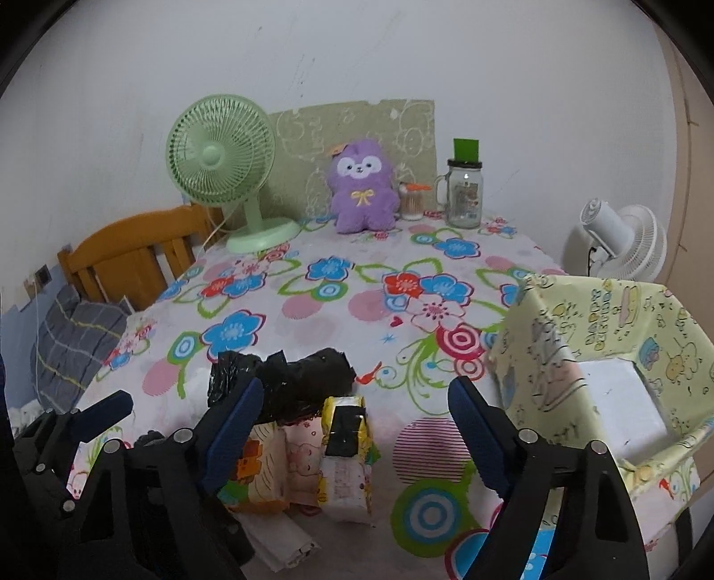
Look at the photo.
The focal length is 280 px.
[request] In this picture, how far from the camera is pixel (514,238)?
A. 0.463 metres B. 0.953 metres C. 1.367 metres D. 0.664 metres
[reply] A
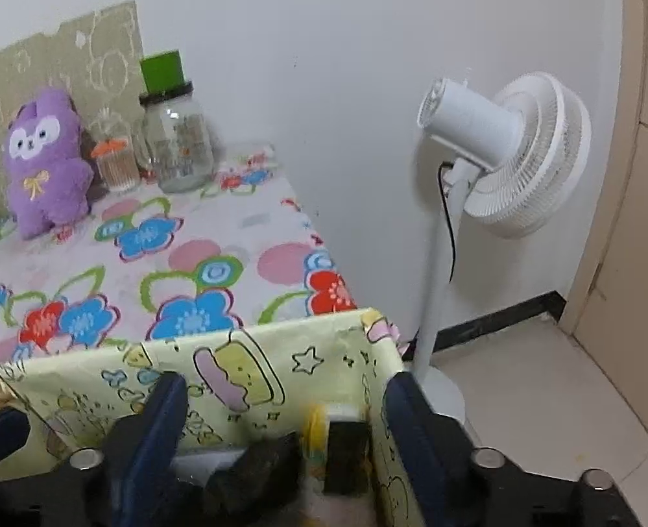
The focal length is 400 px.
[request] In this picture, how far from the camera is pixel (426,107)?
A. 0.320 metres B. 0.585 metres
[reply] B
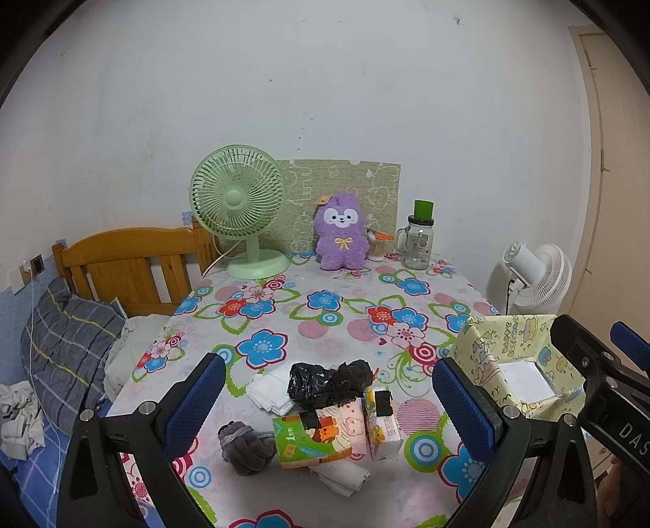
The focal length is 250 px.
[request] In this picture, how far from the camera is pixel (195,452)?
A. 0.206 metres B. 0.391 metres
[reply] A
